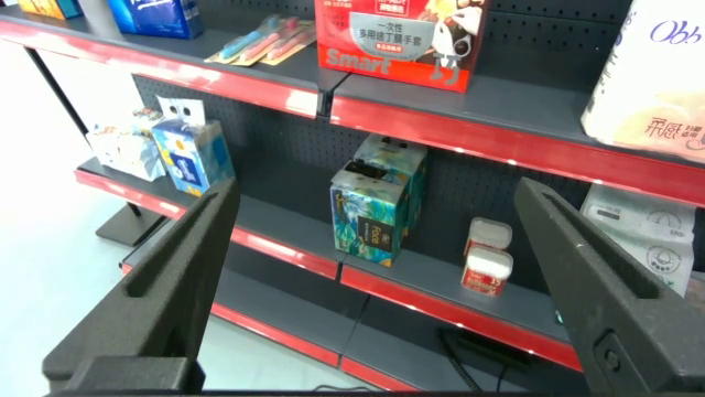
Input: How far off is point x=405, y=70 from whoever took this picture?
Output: 518 millimetres
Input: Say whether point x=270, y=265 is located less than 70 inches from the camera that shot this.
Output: yes
